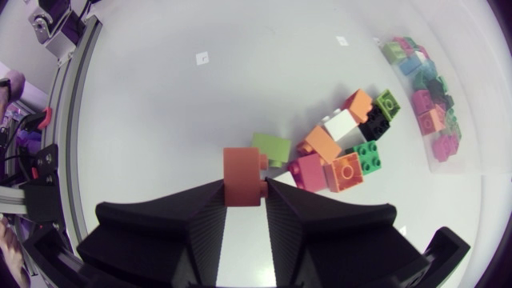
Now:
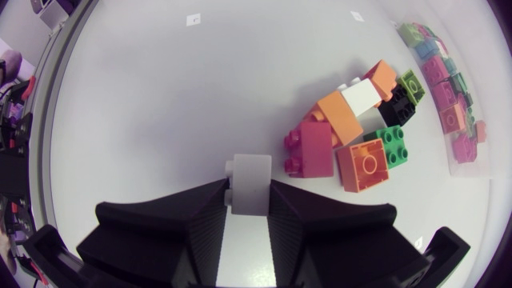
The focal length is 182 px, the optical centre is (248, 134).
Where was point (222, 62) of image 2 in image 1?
[232, 100]
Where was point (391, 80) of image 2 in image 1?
[367, 105]
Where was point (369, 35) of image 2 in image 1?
[352, 59]
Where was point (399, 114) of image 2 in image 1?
[374, 130]
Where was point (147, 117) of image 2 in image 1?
[177, 147]
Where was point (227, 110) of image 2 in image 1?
[241, 139]
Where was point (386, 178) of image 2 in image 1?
[361, 181]
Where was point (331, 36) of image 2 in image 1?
[319, 67]
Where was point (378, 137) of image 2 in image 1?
[355, 151]
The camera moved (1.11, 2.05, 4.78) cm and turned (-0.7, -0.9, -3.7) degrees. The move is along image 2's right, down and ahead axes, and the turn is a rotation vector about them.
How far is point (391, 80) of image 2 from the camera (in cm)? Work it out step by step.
Match in image 1: (367, 105)
Lens distortion: too large to triangulate
Estimated depth ≈ 10.9 cm
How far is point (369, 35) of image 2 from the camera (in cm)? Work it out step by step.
Match in image 1: (352, 59)
Lens distortion: too large to triangulate
Estimated depth ≈ 15.7 cm
